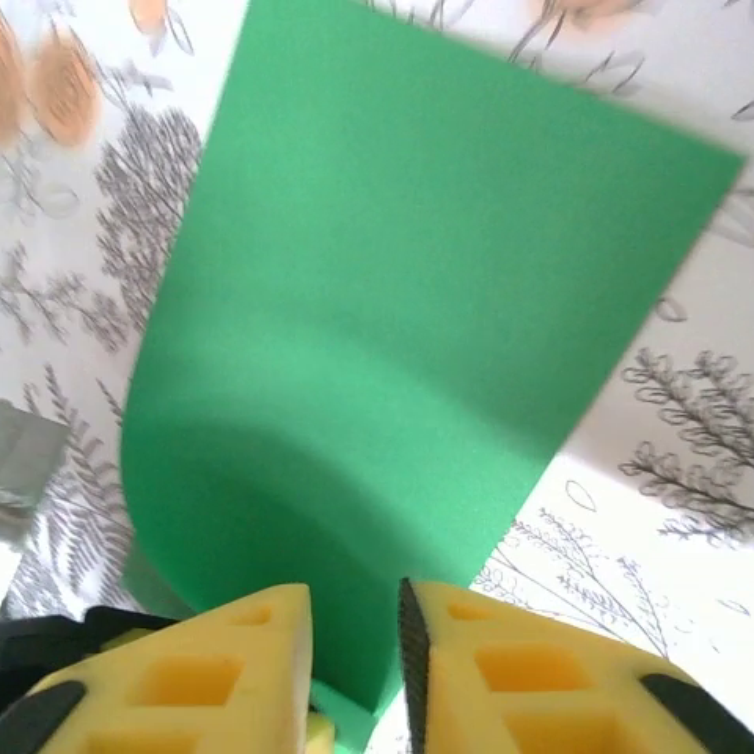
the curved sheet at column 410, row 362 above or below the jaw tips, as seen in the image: above
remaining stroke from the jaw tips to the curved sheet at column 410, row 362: 46 millimetres
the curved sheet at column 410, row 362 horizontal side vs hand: right
